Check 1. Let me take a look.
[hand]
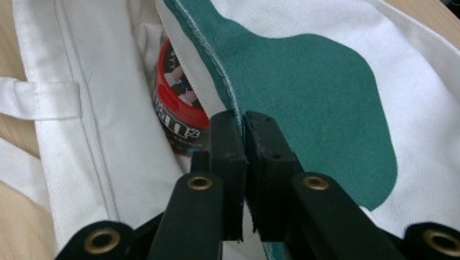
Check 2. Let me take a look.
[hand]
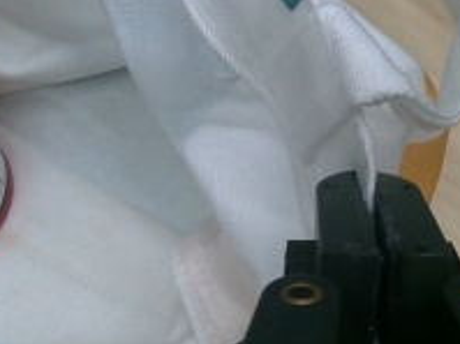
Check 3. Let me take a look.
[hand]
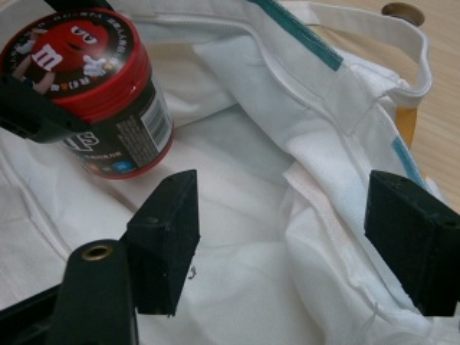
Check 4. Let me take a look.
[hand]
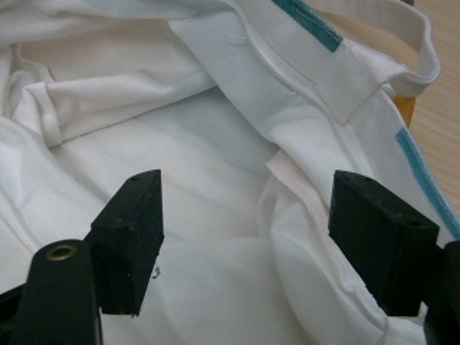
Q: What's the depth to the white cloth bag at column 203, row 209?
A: 8.6 inches or so.
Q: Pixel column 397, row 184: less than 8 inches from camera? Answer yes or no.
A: yes
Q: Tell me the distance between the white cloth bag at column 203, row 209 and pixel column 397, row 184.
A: Close to 4.9 inches.
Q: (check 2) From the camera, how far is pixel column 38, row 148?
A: Around 8.7 inches.
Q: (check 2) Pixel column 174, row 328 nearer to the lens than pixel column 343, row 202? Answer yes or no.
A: no
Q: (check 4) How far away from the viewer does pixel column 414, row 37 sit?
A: About 8.2 inches from the camera.
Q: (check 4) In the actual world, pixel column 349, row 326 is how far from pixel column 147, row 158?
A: I'd say 6.7 inches.
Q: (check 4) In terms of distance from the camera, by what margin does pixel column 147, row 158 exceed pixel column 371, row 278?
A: 6.0 inches.
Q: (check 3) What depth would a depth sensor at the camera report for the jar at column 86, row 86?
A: 5.6 inches.
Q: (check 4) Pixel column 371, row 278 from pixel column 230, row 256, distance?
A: Close to 3.4 inches.
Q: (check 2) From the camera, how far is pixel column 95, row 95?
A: Roughly 9.0 inches from the viewpoint.
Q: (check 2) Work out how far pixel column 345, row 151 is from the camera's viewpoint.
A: I'd estimate 4.1 inches.
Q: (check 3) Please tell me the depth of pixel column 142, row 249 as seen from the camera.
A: Close to 2.8 inches.
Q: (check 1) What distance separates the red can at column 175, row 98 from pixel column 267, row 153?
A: Approximately 3.8 inches.
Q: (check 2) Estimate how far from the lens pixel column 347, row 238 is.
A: 3.1 inches or so.
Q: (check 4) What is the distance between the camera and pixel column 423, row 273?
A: It's 2.8 inches away.
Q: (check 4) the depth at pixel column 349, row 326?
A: Approximately 5.0 inches.
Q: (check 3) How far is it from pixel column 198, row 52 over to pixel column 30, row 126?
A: Looks like 5.6 inches.
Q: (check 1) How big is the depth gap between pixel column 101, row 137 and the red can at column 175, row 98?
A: About 1.3 inches.
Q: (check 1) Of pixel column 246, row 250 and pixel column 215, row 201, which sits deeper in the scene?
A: Pixel column 246, row 250 is more distant.
